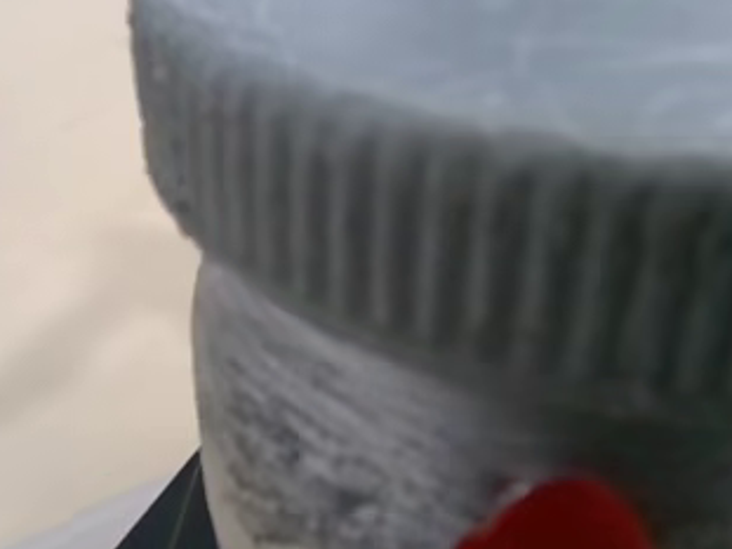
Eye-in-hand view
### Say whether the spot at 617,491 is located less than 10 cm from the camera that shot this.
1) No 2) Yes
2

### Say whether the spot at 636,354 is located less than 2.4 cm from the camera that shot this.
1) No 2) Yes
1

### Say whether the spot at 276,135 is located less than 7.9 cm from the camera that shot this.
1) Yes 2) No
1

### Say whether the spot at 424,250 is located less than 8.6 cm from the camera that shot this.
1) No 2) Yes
2

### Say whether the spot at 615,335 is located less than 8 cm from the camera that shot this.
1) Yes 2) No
1

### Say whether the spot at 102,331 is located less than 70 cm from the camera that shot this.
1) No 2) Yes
2

